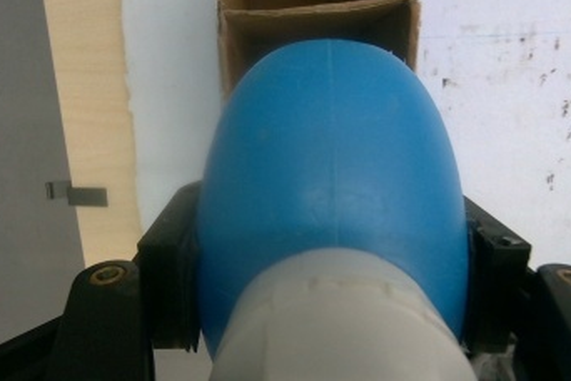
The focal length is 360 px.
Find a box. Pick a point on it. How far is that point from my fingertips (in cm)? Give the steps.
Where the fingertips would meet: pixel (310, 201), depth ≈ 11.2 cm
Box: pixel (276, 12), depth ≈ 17.4 cm
Forward = object depth - fingertip depth = 17.4 - 11.2 = 6.2 cm
Right of the fingertips ≈ -1.0 cm
Down from the fingertips ≈ -8.8 cm
Total distance = √(forward² + right² + down²) = √(6.2² + (-1.0)² + (-8.8)²) = 10.8 cm
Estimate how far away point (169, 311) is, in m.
0.074
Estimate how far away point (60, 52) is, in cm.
34.7
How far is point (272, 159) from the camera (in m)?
0.074
